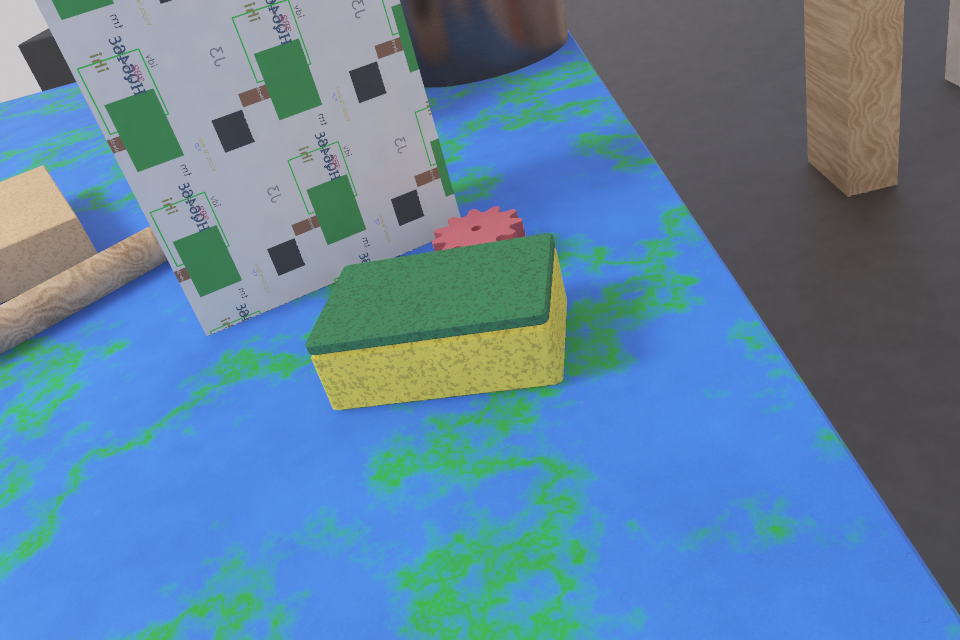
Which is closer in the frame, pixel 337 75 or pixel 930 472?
pixel 337 75

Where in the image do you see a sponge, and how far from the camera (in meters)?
(443, 325), 0.315 meters

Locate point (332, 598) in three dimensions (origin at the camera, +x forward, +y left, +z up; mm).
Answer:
(262, 48, -90)

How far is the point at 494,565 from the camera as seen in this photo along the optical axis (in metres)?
0.258

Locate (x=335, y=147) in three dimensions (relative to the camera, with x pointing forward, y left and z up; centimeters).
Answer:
(41.9, 7.5, 8.9)

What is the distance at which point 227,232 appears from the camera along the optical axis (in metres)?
0.414

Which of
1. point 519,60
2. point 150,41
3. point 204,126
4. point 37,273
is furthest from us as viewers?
point 519,60

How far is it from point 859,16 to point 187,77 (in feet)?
5.421

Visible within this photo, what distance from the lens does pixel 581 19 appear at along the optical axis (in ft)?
12.532

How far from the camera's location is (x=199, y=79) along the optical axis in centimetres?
37.9

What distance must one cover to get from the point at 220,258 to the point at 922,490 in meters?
1.093

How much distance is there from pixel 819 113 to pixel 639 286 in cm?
177.3

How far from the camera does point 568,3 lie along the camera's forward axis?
4155 millimetres

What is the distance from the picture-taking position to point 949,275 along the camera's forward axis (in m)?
1.542

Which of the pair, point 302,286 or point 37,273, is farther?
point 37,273

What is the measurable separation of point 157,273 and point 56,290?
0.061 meters

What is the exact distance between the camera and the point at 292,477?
0.318 metres

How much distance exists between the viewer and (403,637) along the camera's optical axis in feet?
0.798
